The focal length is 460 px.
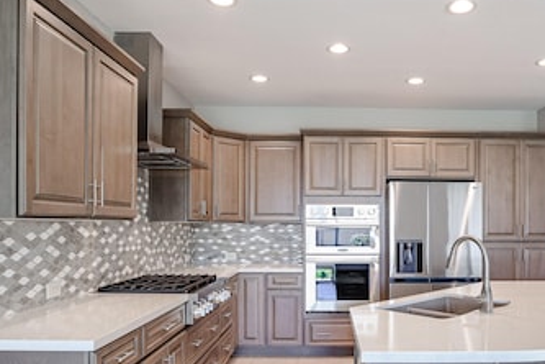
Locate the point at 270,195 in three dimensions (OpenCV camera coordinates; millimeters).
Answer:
(12, 160, 4793)

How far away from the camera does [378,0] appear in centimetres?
273

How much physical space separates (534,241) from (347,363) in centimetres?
223

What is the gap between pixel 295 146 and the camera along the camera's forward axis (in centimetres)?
480

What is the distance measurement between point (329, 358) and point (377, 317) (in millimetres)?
2675

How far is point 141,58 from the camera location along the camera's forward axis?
339cm

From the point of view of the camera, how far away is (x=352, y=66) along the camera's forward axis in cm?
383

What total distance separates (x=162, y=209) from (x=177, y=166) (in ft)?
1.43

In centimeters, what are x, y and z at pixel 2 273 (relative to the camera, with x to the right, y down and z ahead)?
(-121, 43, 227)

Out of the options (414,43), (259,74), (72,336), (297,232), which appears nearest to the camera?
(72,336)

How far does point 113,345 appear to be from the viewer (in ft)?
6.39

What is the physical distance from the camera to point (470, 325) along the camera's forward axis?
1755 millimetres

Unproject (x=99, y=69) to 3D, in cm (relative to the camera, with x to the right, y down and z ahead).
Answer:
(-80, -52, 241)

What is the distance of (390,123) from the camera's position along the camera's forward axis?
16.6 feet

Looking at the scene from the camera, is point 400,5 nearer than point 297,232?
Yes

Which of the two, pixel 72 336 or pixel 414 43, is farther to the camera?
pixel 414 43

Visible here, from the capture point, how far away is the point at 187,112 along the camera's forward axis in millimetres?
3941

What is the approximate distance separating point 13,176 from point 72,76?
1.85 ft

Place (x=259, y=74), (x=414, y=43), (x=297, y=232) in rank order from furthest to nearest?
(x=297, y=232) > (x=259, y=74) > (x=414, y=43)

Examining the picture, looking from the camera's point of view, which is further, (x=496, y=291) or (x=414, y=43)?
(x=414, y=43)

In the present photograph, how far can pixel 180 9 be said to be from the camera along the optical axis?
3024 mm

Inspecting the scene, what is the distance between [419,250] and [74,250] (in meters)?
2.95

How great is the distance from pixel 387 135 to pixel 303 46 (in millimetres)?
1509
